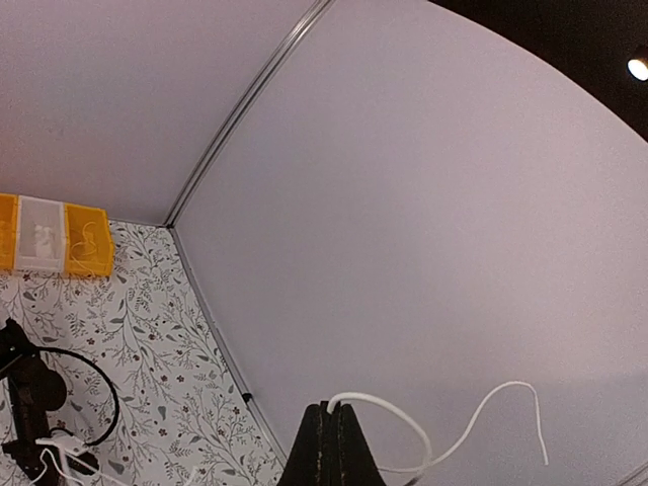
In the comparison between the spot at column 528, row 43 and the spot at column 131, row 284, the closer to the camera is the spot at column 131, row 284.
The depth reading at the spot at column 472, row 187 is 21.3 inches.
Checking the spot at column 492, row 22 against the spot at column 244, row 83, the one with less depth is the spot at column 244, row 83.
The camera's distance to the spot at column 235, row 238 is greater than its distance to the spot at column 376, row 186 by 8.7 inches.
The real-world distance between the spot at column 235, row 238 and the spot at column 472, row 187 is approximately 23.2 inches.
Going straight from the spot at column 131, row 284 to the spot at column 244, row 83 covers 24.0 inches.
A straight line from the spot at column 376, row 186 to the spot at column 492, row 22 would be 122.0 inches long.
